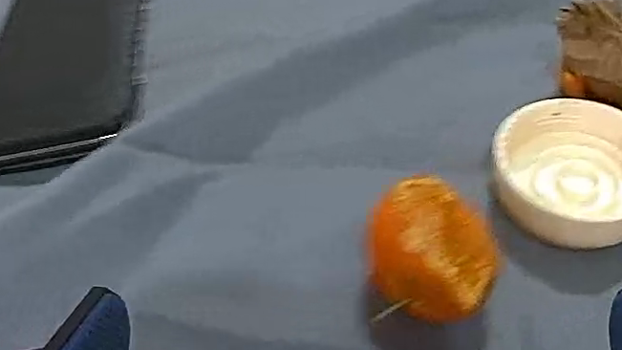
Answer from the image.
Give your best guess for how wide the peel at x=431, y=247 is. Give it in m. 0.04m
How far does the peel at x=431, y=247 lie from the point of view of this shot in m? 0.15m
